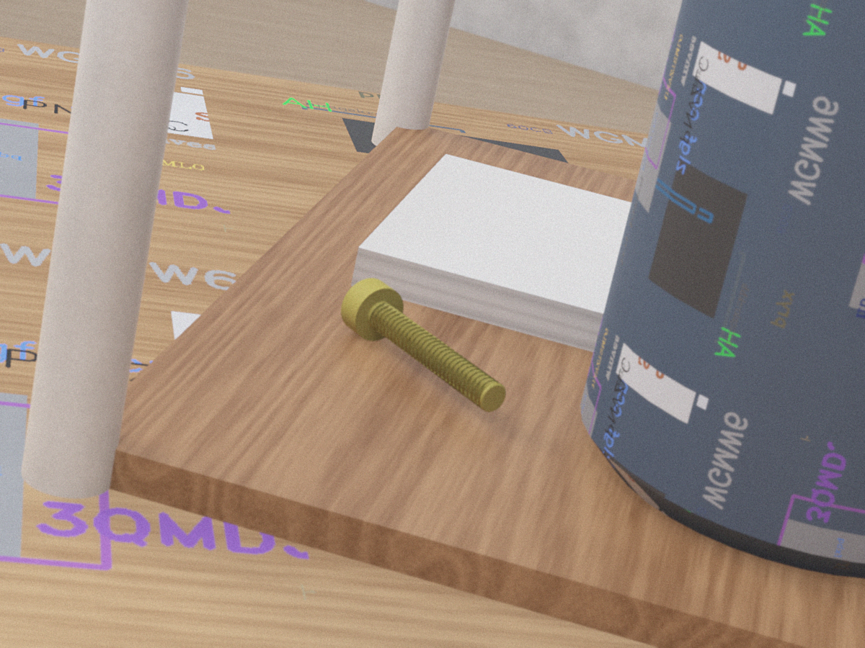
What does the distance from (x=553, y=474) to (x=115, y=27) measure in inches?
4.47

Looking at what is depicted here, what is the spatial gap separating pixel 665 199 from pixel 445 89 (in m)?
2.979

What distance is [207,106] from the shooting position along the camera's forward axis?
0.540 m

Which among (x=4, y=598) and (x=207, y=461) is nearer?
(x=4, y=598)

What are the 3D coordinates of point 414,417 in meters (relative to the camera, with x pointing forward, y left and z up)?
(0.353, 0.003, -0.017)

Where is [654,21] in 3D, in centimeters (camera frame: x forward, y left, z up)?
(356.8, -40.9, 55.9)

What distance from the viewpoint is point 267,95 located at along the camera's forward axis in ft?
1.849

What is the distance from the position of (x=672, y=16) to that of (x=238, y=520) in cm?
332.4

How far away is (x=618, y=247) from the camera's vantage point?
0.443m

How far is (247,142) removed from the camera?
0.516 meters

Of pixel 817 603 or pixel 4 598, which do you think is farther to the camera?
pixel 817 603

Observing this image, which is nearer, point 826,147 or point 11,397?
point 826,147

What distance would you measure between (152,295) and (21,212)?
0.049 m

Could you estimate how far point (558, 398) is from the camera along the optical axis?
37.5cm

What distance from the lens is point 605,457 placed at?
345mm

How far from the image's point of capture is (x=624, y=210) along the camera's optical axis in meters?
0.471

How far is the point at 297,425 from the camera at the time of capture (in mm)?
339
